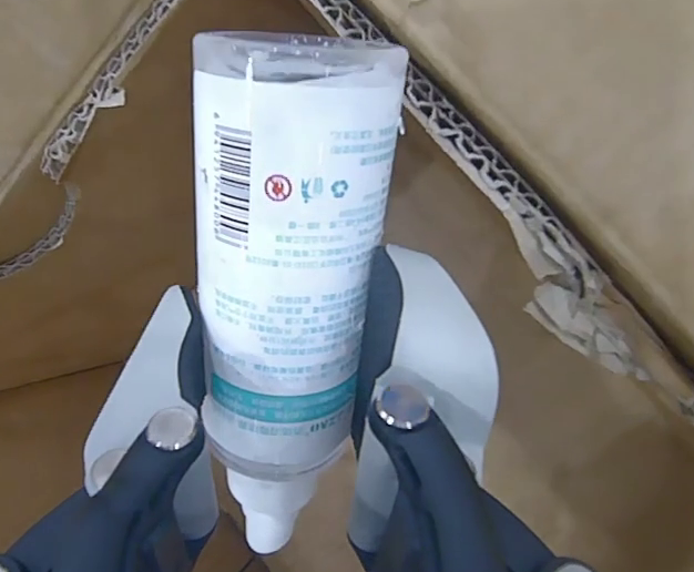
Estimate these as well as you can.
* **estimated depth of the white bottle at column 286, row 205:** 9 cm
* **estimated depth of the box at column 609, row 123:** 9 cm
* **estimated depth of the spot at column 682, row 179:** 9 cm
* **estimated depth of the spot at column 343, row 63:** 8 cm
* **estimated depth of the spot at column 420, row 502:** 8 cm
* **estimated depth of the spot at column 89, row 228:** 19 cm
